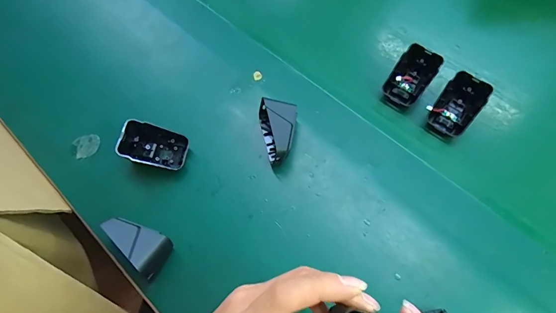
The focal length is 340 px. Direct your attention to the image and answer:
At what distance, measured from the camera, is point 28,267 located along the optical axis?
0.326 meters

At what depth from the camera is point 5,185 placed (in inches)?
26.51

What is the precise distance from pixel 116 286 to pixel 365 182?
0.357 meters

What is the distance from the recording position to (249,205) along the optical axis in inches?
14.21

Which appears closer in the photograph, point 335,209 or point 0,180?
point 335,209

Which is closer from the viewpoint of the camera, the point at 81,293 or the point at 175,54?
the point at 81,293

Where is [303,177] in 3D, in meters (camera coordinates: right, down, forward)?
(0.027, 0.022, 0.367)

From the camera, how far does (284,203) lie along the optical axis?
1.178ft

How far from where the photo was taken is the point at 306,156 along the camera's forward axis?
37.7 centimetres

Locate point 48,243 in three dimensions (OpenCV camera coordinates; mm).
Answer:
(-258, 98, 380)

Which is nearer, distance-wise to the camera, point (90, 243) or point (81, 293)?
point (81, 293)

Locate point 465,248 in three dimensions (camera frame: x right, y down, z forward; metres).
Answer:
(0.183, 0.090, 0.331)

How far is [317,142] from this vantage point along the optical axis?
0.387 metres

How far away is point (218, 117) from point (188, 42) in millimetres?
121

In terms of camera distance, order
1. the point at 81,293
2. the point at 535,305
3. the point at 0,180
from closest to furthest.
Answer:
1. the point at 535,305
2. the point at 81,293
3. the point at 0,180

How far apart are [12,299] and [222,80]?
310 millimetres

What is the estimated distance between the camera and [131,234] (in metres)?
0.319

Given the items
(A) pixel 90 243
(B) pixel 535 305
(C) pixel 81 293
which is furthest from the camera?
(A) pixel 90 243

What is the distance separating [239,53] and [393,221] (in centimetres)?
27.3

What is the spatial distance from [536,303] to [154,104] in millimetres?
471

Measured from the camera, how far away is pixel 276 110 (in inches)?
14.07

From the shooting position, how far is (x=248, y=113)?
15.80 inches

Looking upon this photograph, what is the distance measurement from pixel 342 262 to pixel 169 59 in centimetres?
33.6
